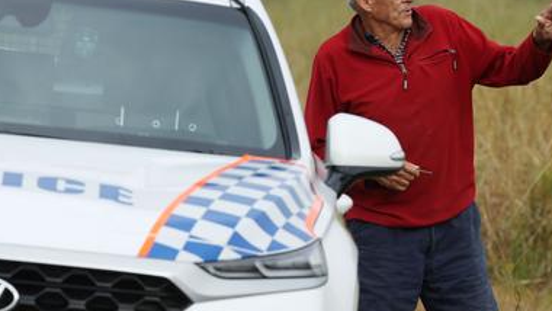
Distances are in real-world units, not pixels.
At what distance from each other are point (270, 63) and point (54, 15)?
0.64m

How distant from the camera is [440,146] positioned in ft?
43.3

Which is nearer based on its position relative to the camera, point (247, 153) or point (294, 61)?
point (247, 153)

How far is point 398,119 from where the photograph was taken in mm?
13210

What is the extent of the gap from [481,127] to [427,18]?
902 centimetres

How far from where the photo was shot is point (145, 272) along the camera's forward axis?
9.14 metres

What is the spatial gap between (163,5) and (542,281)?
827cm

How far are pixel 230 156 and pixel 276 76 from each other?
2.84 ft

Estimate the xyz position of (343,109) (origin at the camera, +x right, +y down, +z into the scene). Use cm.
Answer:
(22, -15, 1339)

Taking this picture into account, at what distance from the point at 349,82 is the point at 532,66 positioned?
0.60 m

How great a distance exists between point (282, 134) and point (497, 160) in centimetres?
1027

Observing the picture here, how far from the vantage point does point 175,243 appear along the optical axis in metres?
9.35

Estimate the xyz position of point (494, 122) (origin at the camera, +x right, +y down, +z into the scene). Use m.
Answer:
(1.18, -0.18, 22.36)

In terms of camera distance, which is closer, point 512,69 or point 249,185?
point 249,185

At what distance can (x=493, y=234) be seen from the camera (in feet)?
68.2

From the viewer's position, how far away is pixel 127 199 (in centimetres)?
968

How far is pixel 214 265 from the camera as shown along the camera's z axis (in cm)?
937

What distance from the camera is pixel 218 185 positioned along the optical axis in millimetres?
10181

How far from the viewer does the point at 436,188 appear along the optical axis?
13236mm

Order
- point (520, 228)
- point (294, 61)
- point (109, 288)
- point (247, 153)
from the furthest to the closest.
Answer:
point (294, 61) > point (520, 228) > point (247, 153) > point (109, 288)

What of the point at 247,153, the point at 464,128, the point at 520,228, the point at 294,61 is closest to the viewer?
the point at 247,153

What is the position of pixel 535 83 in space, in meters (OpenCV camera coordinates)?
(1.49, -0.41, 23.81)
